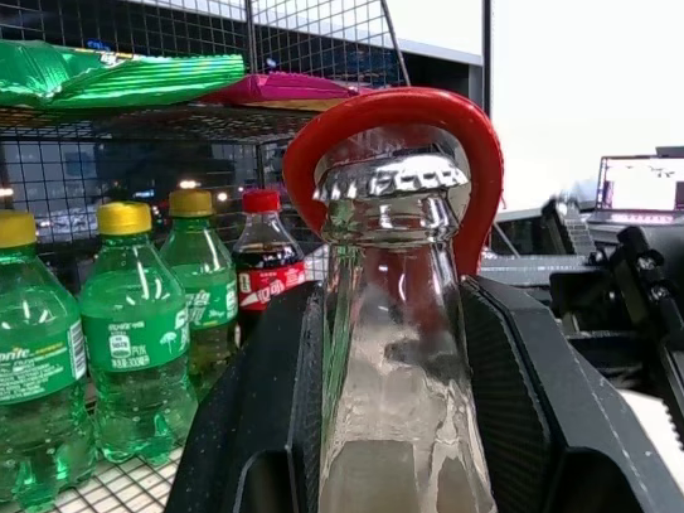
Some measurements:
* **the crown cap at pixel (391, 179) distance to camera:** 87mm
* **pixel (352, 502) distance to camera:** 94mm
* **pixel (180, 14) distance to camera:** 608mm
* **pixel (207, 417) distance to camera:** 64mm
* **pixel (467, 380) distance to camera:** 91mm
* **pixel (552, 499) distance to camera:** 60mm
